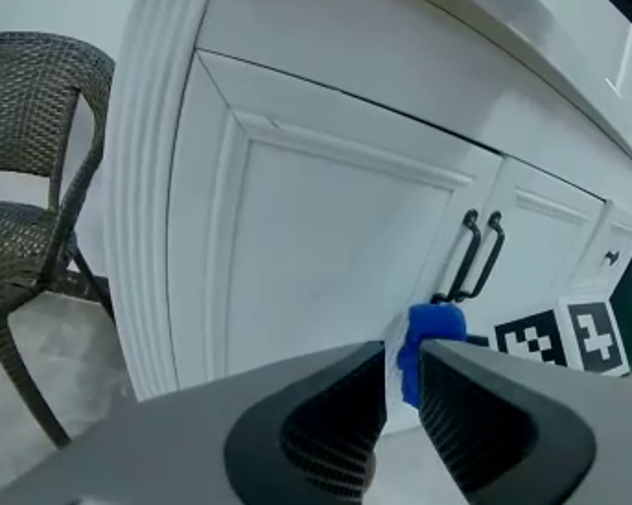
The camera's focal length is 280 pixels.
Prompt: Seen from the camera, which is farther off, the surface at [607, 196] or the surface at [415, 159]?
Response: The surface at [607, 196].

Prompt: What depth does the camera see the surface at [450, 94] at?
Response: ~7.6 inches.

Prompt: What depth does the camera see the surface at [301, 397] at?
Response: ~3.1 inches.

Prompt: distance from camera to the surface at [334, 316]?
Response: ~11.5 inches.

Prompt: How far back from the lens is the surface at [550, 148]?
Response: ~9.1 inches.

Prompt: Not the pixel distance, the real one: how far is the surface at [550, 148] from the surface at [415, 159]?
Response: ~7.4 inches.

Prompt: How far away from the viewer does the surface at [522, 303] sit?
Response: ~14.4 inches.

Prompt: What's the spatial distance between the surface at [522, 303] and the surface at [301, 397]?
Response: ~17.3 inches.

